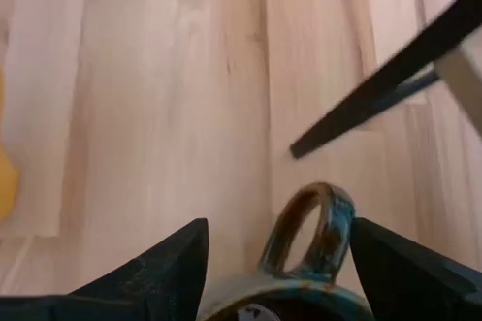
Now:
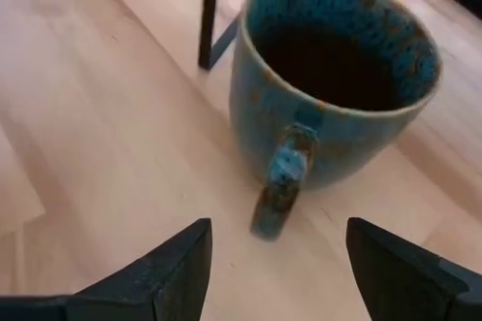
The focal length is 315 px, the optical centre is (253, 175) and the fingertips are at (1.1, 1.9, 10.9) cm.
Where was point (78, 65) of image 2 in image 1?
[174, 80]
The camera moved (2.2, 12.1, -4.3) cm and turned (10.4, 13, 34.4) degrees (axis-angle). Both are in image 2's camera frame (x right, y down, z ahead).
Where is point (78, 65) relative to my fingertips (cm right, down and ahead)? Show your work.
Match in image 1: (174, 80)
Lens distortion: small
With the camera's turn undone = (174, 80) rotated by (-10.4, -13, -34.4) degrees = (71, 217)
Disparity in y = 217 - 65 = 152 px
Pixels from centre = 217 - 175 = 42 px
Depth = (focal length × move down - pixels from centre × move ahead) / disparity = (315 × 12.1 - 42 × (-4.3)) / 152 = (3811.5 - (-180.6)) / 152 = 3992.1 / 152 = 26.3 cm
Right of the camera ≈ -14.9 cm
Down from the camera ≈ -9.3 cm
From the fingertips = (right, down, depth) - fingertips = (-14.9, -9.3, 26.3) - (1.1, 1.9, 10.9) = (-16.0, -11.2, 15.4) cm
Between the fingers? no
